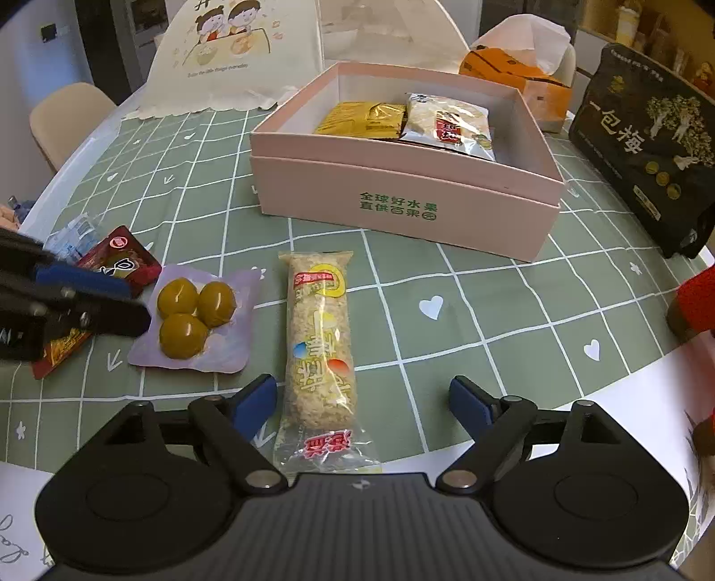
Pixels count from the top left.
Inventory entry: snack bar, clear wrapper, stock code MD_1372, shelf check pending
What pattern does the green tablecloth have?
White grid lines with small hearts and flowers
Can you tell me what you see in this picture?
Black gripper jaws are over a table with a green cloth, where there are packaged snacks, a pink box, three small round green fruits on a purple wrapper, and some bags.
Is the open pink box seen at (402, 196) or is the yellow packet seen at (362, 119) the farther one from the camera?
yellow packet
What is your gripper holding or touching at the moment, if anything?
My gripper doesn't appear to be holding anything; its jaws are open around a wrapped snack bar.
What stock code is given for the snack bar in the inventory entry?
MD_1372
